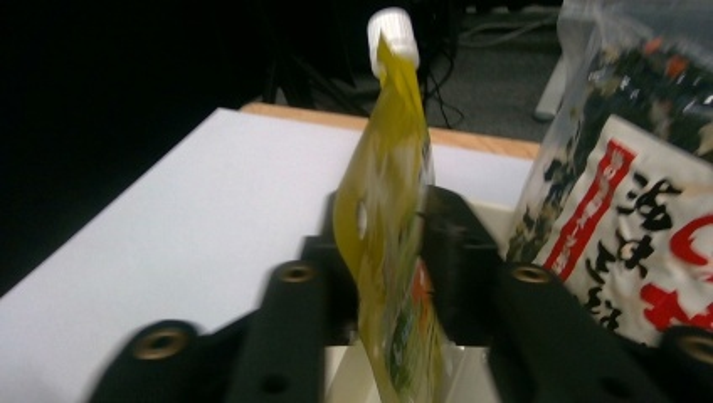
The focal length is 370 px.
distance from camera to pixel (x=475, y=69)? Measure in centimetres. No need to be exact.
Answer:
158
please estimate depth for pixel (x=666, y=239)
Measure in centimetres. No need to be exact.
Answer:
11
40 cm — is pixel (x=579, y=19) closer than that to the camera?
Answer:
yes
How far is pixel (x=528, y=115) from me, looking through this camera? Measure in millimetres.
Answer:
1319
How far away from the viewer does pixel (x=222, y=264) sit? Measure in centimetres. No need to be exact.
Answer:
35
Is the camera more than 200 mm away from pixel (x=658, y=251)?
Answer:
no
